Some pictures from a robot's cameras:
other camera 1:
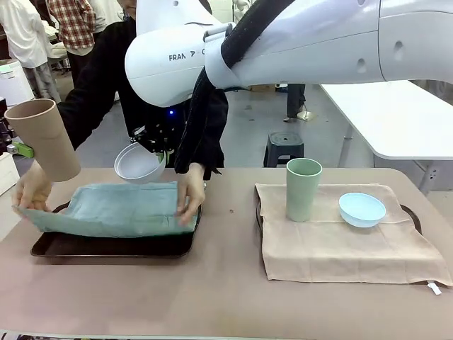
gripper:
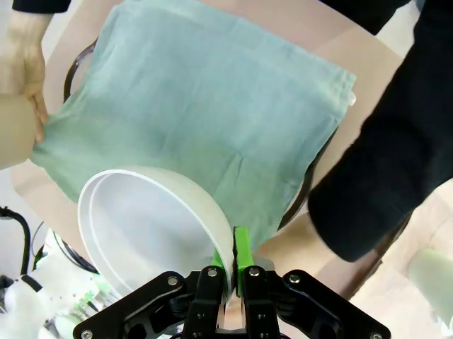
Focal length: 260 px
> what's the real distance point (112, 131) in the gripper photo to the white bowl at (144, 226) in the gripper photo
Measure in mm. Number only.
249
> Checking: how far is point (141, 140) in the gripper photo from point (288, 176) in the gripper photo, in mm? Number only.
223
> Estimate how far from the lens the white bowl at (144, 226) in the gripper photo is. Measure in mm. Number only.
170
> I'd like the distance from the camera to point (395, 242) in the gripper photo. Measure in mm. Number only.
328
